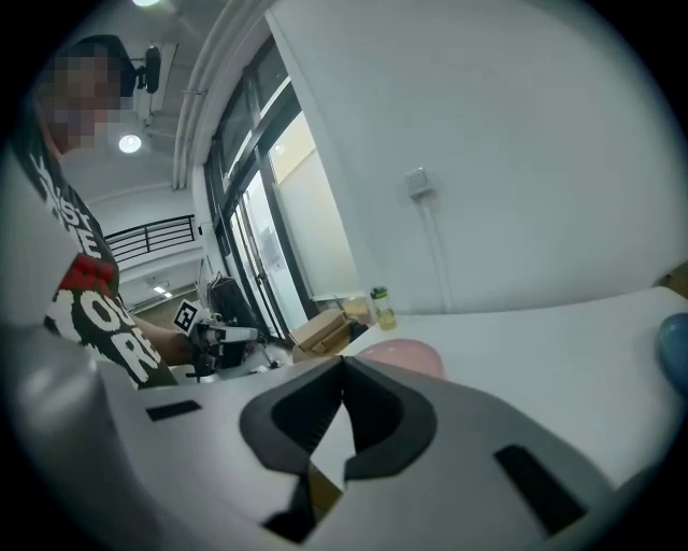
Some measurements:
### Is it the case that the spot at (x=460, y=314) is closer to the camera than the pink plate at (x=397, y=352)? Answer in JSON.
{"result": false}

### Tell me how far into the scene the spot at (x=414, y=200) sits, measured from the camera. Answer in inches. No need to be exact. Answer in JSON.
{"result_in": 22}

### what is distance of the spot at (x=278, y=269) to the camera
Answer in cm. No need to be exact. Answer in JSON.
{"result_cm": 180}

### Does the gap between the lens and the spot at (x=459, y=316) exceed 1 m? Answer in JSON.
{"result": false}

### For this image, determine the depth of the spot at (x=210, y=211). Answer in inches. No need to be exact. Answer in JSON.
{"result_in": 114}

